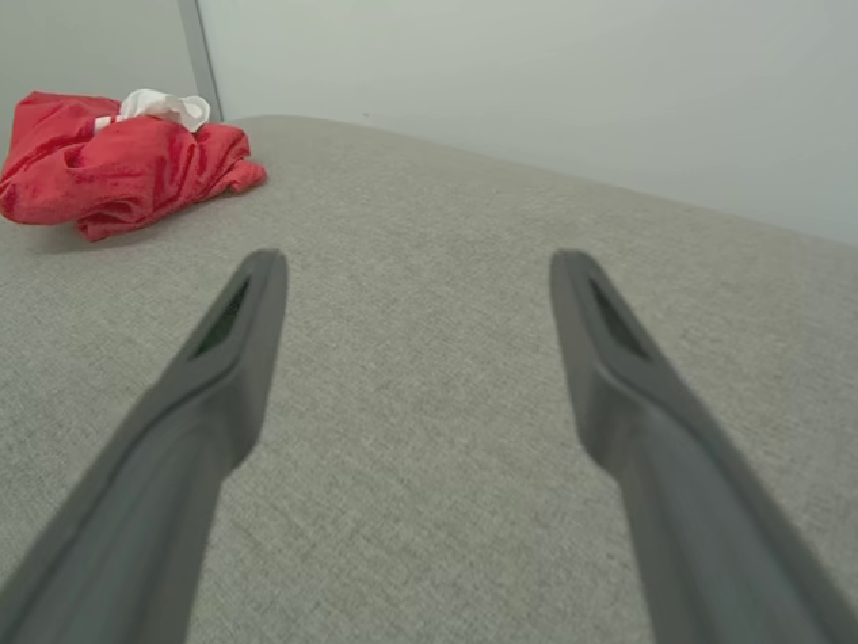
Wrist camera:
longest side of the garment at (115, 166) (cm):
16
